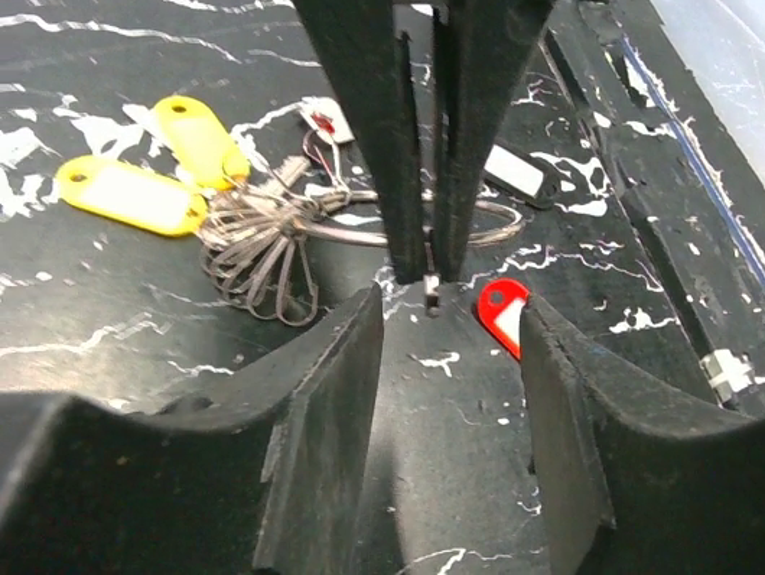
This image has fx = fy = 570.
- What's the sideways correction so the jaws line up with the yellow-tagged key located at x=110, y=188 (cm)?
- 11.8 cm left
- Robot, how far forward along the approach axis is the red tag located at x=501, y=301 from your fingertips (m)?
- around 0.043 m
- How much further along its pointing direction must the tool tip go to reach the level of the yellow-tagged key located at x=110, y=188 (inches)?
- around 2.2 in
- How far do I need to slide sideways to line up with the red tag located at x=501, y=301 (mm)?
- 21 mm right
